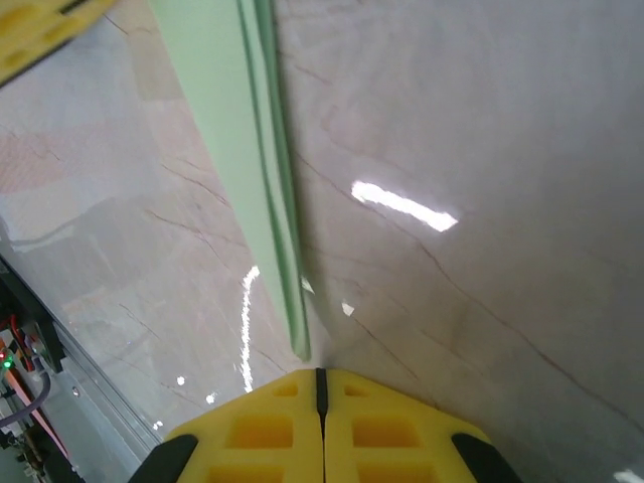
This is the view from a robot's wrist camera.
Tell me which of the point at (x=248, y=377) and the point at (x=350, y=105) sits nearer to the lens.
That's the point at (x=350, y=105).
Is distance camera to the point at (x=49, y=283) smaller than 200mm? Return a boolean.
False
Based on this photo, what's the distance between the point at (x=305, y=214) and the point at (x=271, y=189), in millimeters?
The distance is about 8mm.
Say the depth of the point at (x=45, y=356). (in millimeters)
It's 342mm away.
Kindly provide the distance between the point at (x=45, y=356) and the point at (x=350, y=105). (in millimeters)
I get 391mm.
Quick one: depth of the point at (x=305, y=214), in millimeters?
77mm from the camera.
